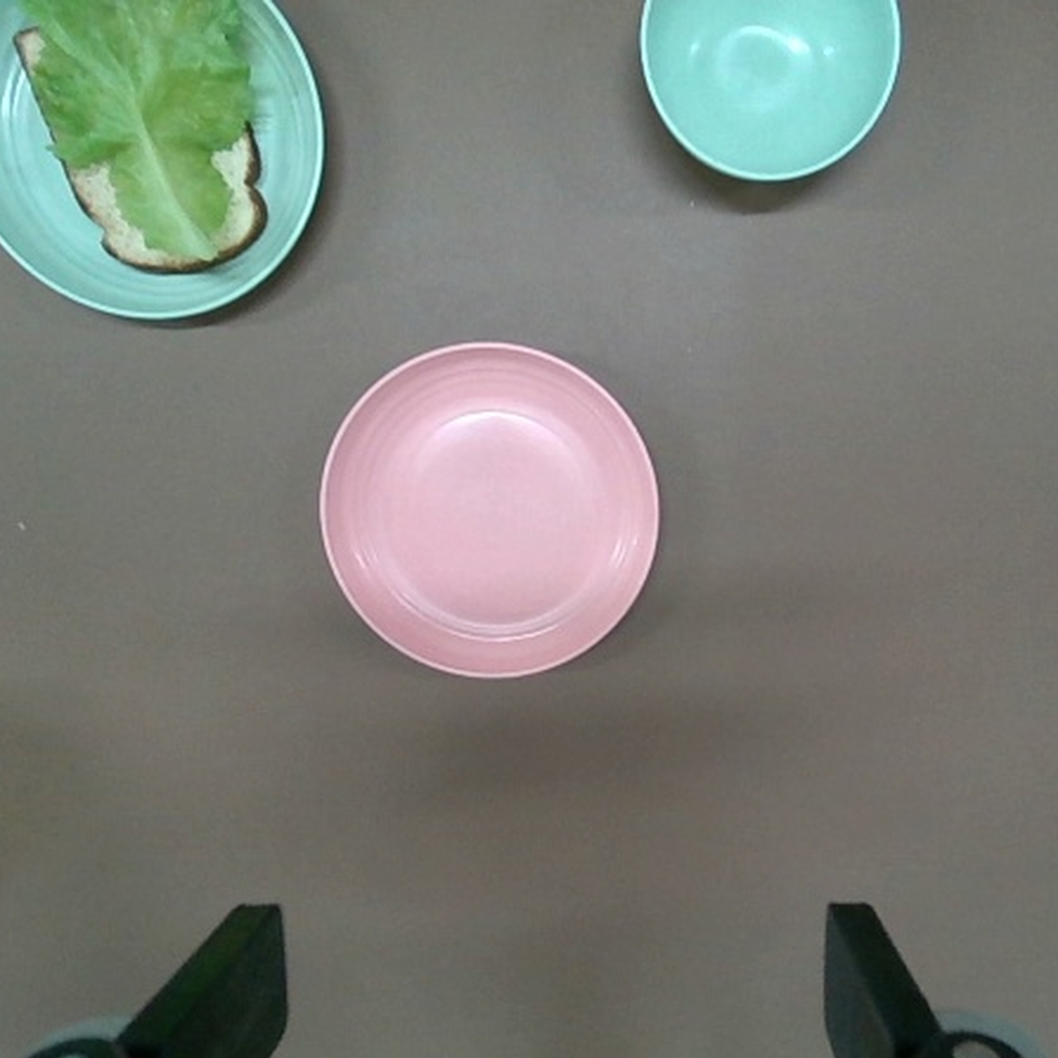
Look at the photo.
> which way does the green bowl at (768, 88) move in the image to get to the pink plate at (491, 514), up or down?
down
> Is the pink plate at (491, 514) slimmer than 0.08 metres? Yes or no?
No
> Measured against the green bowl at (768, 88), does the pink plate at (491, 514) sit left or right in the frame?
left
